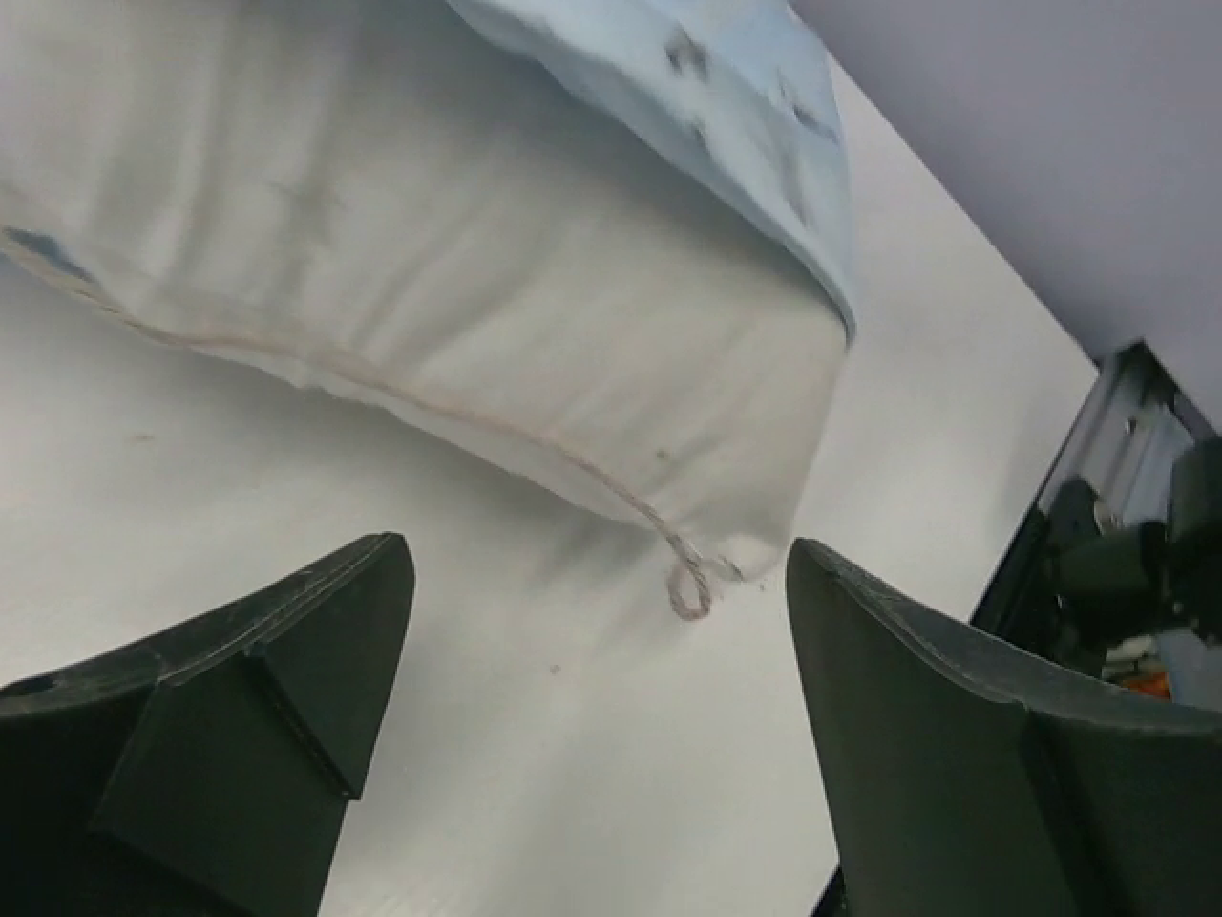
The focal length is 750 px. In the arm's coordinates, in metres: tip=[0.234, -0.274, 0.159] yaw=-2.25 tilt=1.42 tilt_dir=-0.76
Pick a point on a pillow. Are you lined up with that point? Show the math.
Pillow: pixel (634, 142)
Spot straight below the gripper: (416, 687)
Gap right in the picture ≈ -0.008 m (as if seen from straight overhead; perspective puts the point's pixel right of the landing spot)
Gap up in the picture ≈ 0.083 m
Picture right, in the arm's axes = (cos(yaw), sin(yaw)) = (cos(-2.25), sin(-2.25)) = (-0.628, -0.778)
Picture up, in the arm's axes = (-sin(yaw), cos(yaw)) = (0.778, -0.628)
Move = gap right × picture right + gap up × picture up = -0.008 × (-0.628, -0.778) + 0.083 × (0.778, -0.628) = (0.070, -0.046) m
Target = tip + move = (0.234, -0.274) + (0.070, -0.046) = (0.304, -0.320) m
Distance to move = √(0.070² + (-0.046)²) = 0.084 m
Lined up (within 0.02 m)? 0.084 ≥ 0.02, so no
